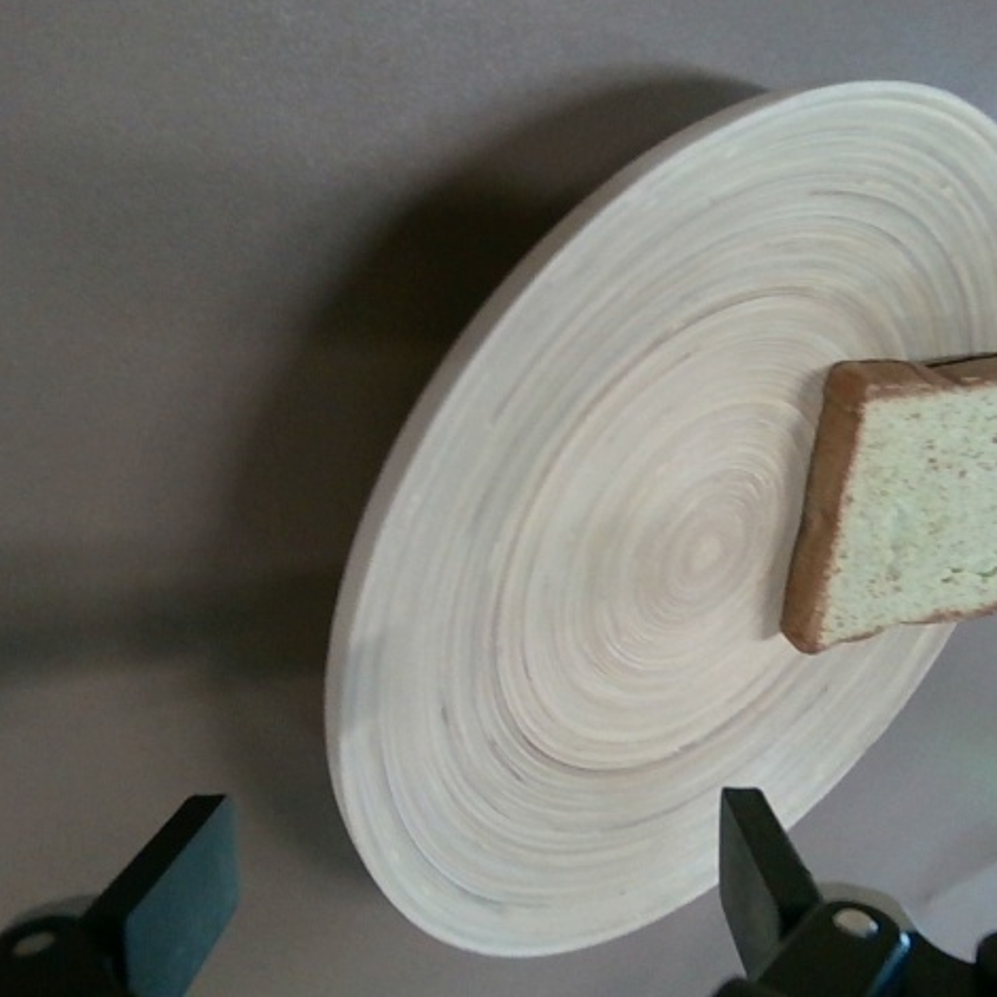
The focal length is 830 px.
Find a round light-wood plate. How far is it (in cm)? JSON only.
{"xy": [561, 662], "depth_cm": 26.9}
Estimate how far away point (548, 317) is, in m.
0.180
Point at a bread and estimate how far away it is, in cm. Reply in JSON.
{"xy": [966, 478], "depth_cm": 30.0}
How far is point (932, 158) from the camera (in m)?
0.229
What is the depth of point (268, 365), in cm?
18.6
